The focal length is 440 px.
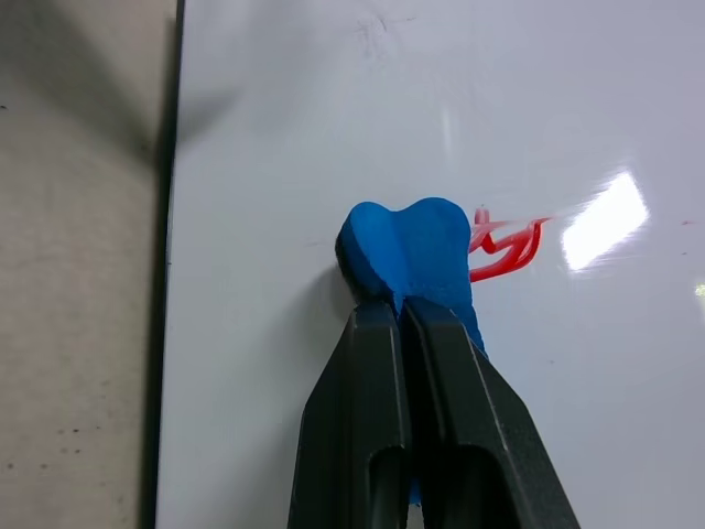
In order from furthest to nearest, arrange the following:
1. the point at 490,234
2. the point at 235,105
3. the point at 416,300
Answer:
the point at 235,105, the point at 490,234, the point at 416,300

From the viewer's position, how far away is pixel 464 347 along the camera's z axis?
0.071 meters

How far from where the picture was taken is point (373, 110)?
14.7cm

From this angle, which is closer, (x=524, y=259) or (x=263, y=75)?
(x=524, y=259)

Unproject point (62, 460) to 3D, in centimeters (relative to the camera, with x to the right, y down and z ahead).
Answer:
(-6.4, 4.4, 9.6)

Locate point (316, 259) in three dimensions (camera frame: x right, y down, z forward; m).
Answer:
(-0.009, -0.001, 0.127)

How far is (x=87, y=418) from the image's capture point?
10.4 cm

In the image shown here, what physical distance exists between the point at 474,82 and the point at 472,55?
0.45 inches

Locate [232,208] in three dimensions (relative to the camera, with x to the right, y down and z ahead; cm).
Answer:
(-3.7, -1.8, 14.0)

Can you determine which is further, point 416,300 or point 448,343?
point 416,300

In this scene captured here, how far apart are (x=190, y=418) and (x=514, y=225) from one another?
103mm

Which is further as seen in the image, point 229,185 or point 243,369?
point 229,185

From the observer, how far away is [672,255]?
115mm

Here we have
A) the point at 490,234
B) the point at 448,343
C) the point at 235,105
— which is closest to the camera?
the point at 448,343

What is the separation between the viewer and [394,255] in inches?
4.24

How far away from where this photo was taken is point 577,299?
0.114 metres

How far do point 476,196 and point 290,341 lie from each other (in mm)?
68

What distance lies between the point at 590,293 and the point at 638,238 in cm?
2.1

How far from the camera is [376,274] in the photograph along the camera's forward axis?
103 millimetres

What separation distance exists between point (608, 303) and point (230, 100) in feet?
0.460

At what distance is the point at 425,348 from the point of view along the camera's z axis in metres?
0.071

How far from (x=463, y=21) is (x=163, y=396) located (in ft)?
0.507

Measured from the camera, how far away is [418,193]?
0.433 feet
